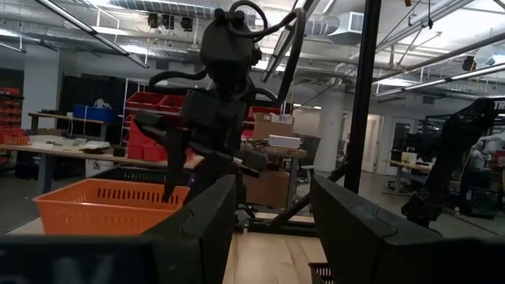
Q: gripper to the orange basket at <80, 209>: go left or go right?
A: left
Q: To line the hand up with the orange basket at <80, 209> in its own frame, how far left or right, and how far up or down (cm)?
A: 23.8 cm to the left and 13.7 cm down
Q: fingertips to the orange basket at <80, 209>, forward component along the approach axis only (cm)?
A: roughly 18.4 cm
